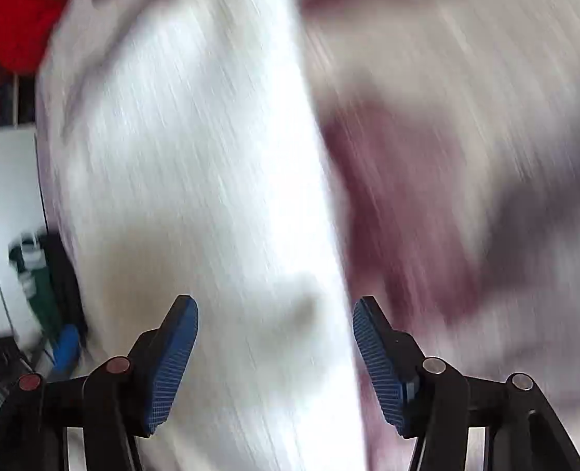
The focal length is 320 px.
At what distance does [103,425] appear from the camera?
0.056m

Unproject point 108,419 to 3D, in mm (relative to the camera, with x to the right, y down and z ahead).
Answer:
(-42, 44, 58)

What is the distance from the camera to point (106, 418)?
0.058 meters

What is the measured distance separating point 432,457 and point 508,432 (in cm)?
2.5

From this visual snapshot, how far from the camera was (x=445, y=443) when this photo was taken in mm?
55

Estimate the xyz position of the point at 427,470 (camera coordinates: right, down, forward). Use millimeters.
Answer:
(29, 49, 49)

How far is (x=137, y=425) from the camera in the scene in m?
0.064

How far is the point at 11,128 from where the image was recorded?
1083 mm

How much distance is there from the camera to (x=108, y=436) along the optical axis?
0.053 meters

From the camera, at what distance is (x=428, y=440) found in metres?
0.057

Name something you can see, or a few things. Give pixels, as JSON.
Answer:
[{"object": "white garment", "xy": [215, 179]}]

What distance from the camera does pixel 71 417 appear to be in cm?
6.0
